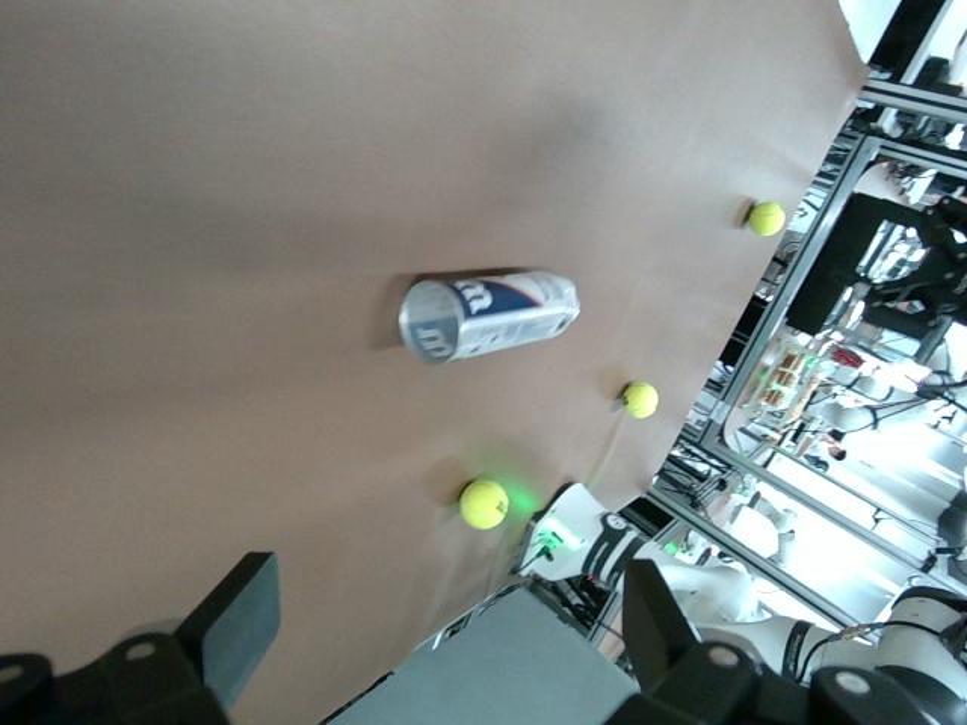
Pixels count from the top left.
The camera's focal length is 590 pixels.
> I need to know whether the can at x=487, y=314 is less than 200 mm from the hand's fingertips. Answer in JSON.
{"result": false}
